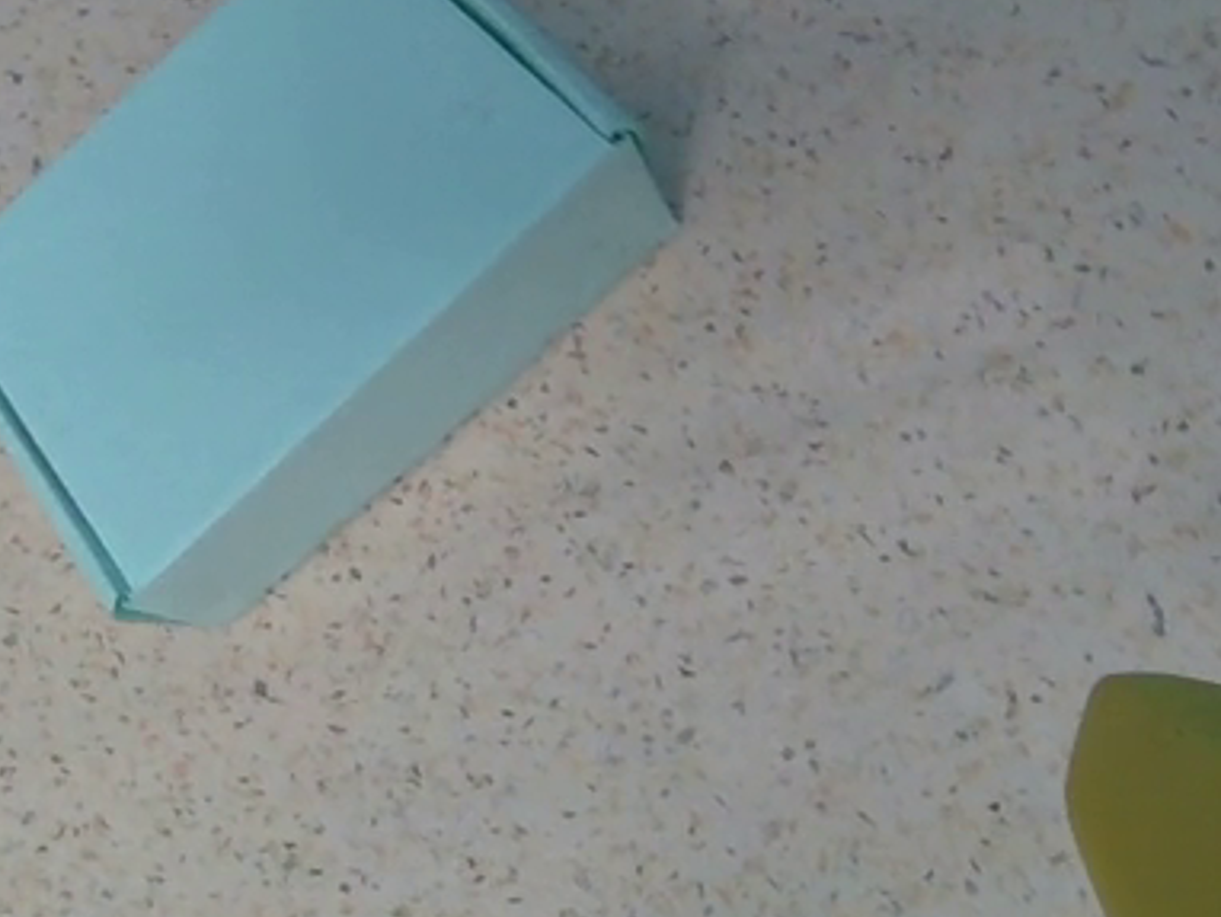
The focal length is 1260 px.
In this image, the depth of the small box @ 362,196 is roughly 280 mm.
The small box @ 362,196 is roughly 153 mm across.
